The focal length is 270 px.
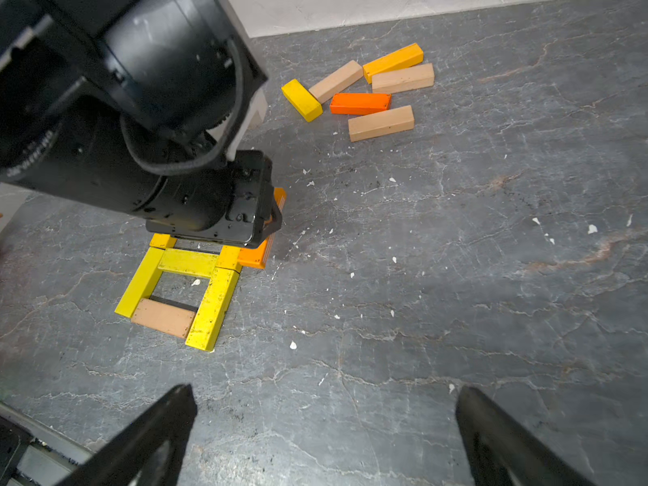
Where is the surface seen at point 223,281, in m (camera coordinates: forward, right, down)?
(0.334, -0.123, 0.044)

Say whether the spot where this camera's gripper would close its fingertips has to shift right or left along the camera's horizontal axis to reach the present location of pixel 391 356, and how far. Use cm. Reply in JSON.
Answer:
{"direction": "right", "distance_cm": 6.4}

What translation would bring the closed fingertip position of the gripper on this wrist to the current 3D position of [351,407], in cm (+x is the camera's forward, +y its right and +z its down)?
(16.1, 2.3, 9.4)

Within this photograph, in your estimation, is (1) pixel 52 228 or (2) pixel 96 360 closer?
(2) pixel 96 360

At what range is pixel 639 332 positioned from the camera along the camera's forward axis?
0.226 m

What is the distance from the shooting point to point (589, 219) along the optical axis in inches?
10.76

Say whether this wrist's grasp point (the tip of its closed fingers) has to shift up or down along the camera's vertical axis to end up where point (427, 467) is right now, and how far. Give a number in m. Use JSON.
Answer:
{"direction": "down", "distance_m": 0.124}

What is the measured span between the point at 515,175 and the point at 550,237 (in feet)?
0.255

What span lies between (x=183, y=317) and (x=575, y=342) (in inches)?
15.73

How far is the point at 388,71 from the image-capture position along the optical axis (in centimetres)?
42.7

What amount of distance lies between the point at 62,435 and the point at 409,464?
1.259 ft

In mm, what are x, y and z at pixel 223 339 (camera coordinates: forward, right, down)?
(317, -116, 104)

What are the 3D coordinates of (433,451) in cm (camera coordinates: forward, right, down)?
(22.8, 9.3, 16.5)

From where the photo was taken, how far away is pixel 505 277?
0.271 meters

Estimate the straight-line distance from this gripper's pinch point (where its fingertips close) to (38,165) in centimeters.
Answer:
13.5

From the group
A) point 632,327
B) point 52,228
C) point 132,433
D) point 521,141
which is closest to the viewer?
point 132,433

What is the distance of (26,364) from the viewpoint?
37.5 centimetres

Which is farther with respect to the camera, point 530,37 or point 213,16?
point 530,37

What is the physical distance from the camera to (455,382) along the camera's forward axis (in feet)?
0.801

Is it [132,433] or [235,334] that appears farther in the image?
[235,334]

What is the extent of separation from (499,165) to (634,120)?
15.2 centimetres

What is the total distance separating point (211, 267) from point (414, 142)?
1.017ft

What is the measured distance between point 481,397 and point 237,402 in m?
0.265

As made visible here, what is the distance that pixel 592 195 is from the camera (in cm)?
28.3

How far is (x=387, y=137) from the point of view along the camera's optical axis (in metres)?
0.385

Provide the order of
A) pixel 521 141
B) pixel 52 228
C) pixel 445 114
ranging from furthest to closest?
pixel 52 228 → pixel 445 114 → pixel 521 141

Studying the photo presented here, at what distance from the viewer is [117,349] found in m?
0.348
